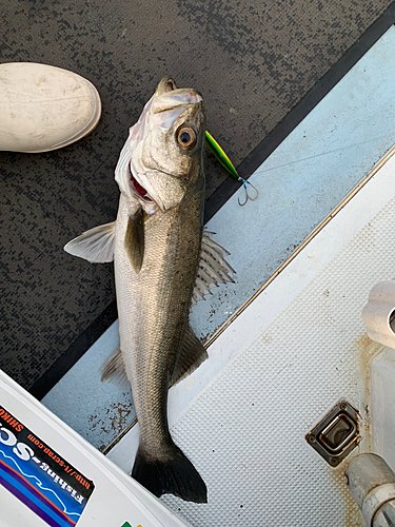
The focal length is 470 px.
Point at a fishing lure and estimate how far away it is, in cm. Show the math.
Position in the image: (230, 167)
Edge pixels: (205, 131), (254, 200)
Size in pixels = sqrt((254 - 205)**2 + (200 - 131)**2) = 85 px
Physical size ~ 11.0 cm
Distance from the camera = focal length * physical size / size in pixels = 470 * 11.0 / 85 = 60.8 cm
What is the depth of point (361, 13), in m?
0.65
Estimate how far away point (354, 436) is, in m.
0.58
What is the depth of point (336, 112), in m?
0.64
